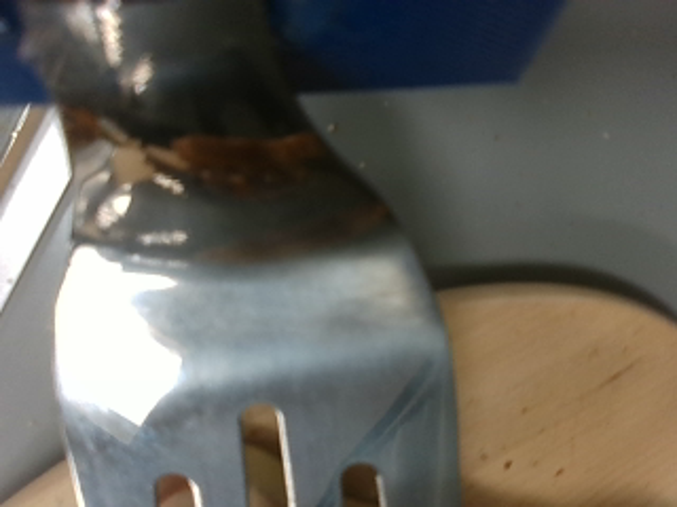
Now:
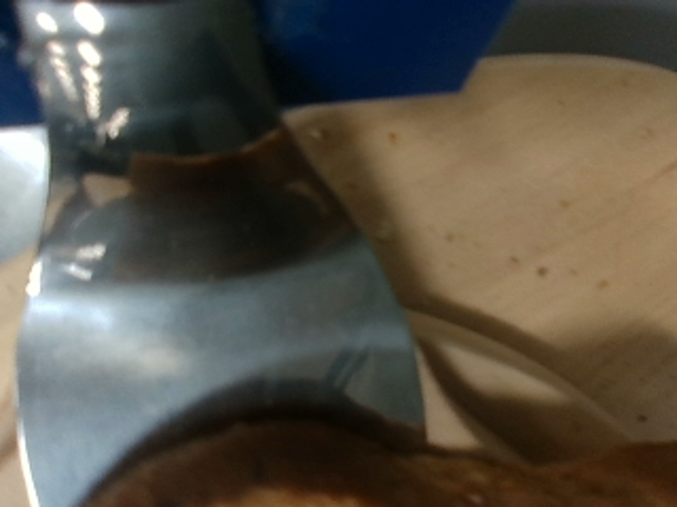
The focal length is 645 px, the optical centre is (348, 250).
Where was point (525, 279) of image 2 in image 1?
[493, 472]
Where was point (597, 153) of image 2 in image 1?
[551, 369]
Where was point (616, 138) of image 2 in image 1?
[566, 357]
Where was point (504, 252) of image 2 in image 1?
[474, 451]
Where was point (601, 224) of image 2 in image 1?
[556, 425]
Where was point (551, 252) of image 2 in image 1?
[514, 449]
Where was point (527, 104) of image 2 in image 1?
[490, 335]
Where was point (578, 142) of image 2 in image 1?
[534, 362]
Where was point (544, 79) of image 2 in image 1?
[504, 315]
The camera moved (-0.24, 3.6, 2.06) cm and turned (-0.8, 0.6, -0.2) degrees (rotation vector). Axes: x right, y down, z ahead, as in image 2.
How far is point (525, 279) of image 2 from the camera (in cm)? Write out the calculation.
Same point in image 1: (493, 472)
Lens distortion: small
Corrected for the turn = (493, 472) rotated by (0.8, -0.6, 0.2) degrees = (485, 462)
Shift in y = 462 − 279 = 183 px
Pixels from centre = 462 − 250 = 212 px
Depth = (focal length × move down − pixels from centre × move ahead) ÷ shift = (645 × 3.6 − 212 × 2.06) ÷ 183 = (2322 − 436.72) ÷ 183 = 1885.28 ÷ 183 = 10.3 cm
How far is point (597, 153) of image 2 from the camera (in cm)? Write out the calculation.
Same point in image 1: (551, 369)
Lens distortion: small
Corrected for the turn = (551, 369) rotated by (0.8, -0.6, 0.2) degrees = (543, 360)
Shift in y = 360 − 153 = 207 px
Pixels from centre = 360 − 250 = 110 px
Depth = (focal length × move down − pixels from centre × move ahead) ÷ shift = (645 × 3.6 − 110 × 2.06) ÷ 207 = (2322 − 226.6) ÷ 207 = 2095.4 ÷ 207 = 10.1 cm
